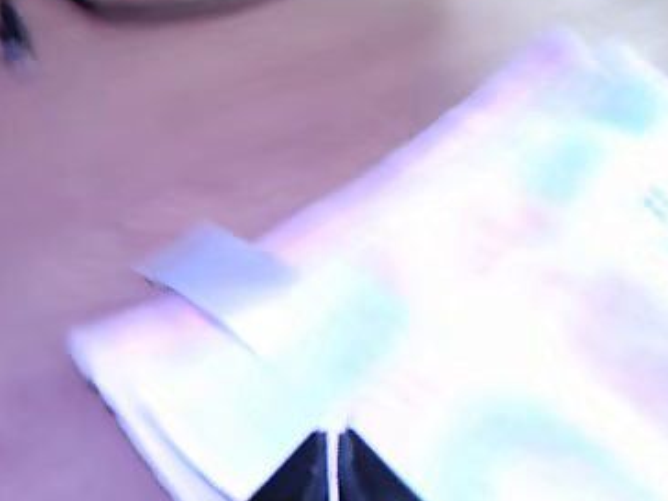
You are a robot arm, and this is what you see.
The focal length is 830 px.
Question: Taking the spot at (228, 421) as the reference, how far behind it is the spot at (591, 33) in depth in centimetres?
Answer: 14.2 cm

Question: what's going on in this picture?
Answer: a pale, pastel-patterned piece of what looks like folded cloth lies on a pinkish-brown surface, with dark gripper tips poking in at the bottom.

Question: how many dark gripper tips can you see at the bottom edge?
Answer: there are two.

Question: Which is farther out, the spot at (92, 105) or the spot at (226, 439)?
Answer: the spot at (92, 105)

Question: How far is the little pale tag at (217, 270) from where the picture was taken in centimetres?
Answer: 25.6 cm

Question: depth of the tea towel at (569, 358)
Answer in centimetres.
Answer: 25.1 cm

